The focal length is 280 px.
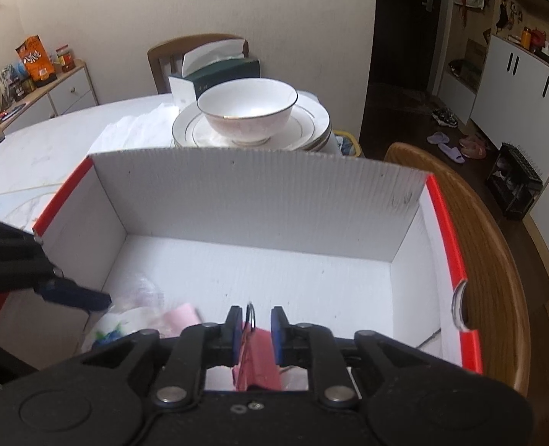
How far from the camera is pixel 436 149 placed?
1739 millimetres

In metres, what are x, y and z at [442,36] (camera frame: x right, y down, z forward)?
(1.601, -1.785, 1.898)

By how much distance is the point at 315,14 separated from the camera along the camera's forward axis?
0.88 m

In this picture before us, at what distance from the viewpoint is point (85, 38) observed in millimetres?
870

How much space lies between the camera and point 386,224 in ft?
0.71

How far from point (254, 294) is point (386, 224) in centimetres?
12.3

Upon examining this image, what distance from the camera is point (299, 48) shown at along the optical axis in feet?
3.27

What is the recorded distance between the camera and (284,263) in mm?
252

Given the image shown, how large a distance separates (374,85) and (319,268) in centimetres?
271.8

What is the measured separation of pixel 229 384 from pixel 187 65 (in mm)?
448

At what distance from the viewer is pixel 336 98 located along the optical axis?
3.812 ft

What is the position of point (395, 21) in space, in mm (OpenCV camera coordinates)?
(1119, -1850, 1947)

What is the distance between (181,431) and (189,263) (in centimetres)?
22.1

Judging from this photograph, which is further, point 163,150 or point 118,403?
point 163,150

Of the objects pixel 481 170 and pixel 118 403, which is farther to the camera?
pixel 481 170

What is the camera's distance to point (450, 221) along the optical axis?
5.74 inches

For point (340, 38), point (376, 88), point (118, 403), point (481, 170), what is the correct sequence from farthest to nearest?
point (376, 88)
point (481, 170)
point (340, 38)
point (118, 403)

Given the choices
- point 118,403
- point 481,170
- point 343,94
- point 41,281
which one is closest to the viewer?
point 118,403

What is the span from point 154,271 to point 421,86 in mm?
3069

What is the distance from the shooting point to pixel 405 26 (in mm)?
1962

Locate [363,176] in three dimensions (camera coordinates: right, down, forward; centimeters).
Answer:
(6.2, -3.3, 19.0)

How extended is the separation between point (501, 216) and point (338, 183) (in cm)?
177.0

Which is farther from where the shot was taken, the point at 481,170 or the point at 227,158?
the point at 481,170
